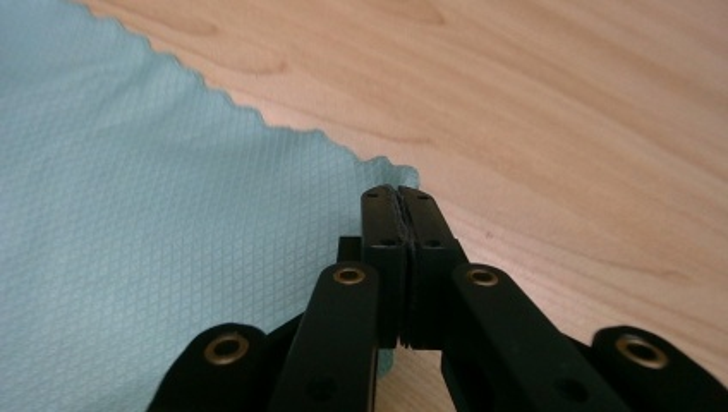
checking depth order, the point at (539,181) or the point at (332,213) nearer the camera?
=> point at (332,213)
checking depth order, the point at (109,275) or the point at (613,59) nearer the camera?
=> point at (109,275)
What's the spatial distance between the point at (490,102) and the cloth @ (172,213), in m? Just the number.
=> 0.132
Any idea how far the point at (539,181) is from the point at (613,59), in m? Just the number.
=> 0.084
How much farther off is the point at (285,84) than the cloth @ (172,213), in m? Just the number.
=> 0.024
